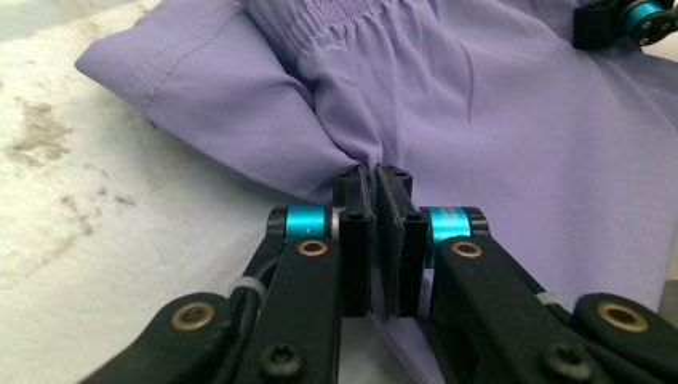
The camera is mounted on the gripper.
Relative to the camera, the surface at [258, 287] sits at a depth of 0.066m.
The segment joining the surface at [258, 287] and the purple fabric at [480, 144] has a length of 0.097m.
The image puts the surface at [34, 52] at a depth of 0.116m.
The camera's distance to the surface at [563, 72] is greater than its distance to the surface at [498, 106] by 0.027m.
